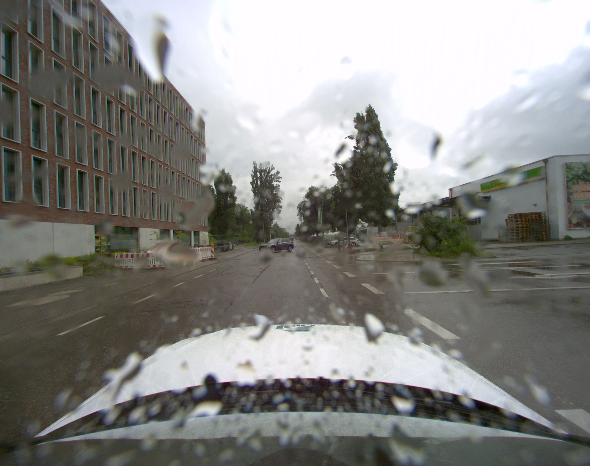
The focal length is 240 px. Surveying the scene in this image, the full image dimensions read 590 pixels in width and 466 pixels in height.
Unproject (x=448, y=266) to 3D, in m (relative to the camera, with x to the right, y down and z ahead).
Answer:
(9.61, 2.11, 14.93)

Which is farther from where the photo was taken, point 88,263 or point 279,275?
point 88,263

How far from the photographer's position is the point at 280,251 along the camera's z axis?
25.0 m

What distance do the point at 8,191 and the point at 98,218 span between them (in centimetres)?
527

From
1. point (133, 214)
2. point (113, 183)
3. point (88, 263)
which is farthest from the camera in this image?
point (133, 214)

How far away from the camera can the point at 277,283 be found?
23.9ft

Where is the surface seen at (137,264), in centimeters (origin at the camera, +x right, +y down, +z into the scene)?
(-1004, 199, 1492)

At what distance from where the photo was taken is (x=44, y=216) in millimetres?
14397

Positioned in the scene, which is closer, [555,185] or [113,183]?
[113,183]

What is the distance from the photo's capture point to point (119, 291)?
7.96 metres

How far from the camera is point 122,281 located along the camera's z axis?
993 centimetres

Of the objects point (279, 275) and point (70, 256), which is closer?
point (279, 275)

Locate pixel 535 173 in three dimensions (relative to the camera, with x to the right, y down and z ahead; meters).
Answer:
(24.40, -5.97, 24.30)

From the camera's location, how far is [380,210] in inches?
870

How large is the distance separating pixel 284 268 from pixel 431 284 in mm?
6120

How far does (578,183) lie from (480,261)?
2143 cm

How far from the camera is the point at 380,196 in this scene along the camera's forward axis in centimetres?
2216

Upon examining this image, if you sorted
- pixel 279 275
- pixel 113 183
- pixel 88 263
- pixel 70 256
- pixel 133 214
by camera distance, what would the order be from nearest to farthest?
pixel 279 275, pixel 88 263, pixel 70 256, pixel 113 183, pixel 133 214

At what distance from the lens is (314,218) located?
49.0 metres

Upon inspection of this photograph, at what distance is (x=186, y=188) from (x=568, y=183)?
41.9 meters

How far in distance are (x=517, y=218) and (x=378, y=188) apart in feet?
47.2

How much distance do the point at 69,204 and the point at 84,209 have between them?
4.05 ft

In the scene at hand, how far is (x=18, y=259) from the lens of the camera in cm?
1292
